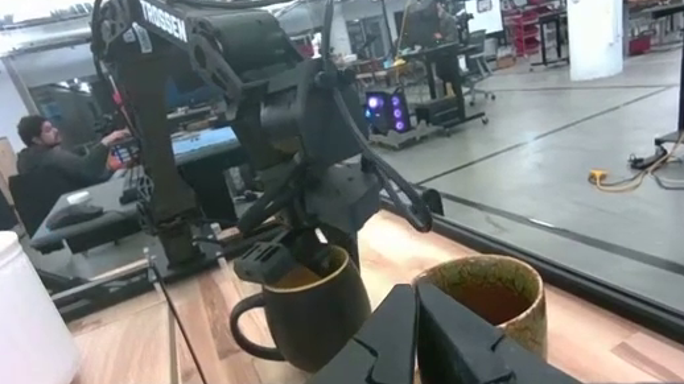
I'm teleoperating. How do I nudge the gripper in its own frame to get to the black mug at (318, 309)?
Left: 5.7 centimetres, down: 14.6 centimetres, forward: 23.3 centimetres.
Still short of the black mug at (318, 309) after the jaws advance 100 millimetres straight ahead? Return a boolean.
True
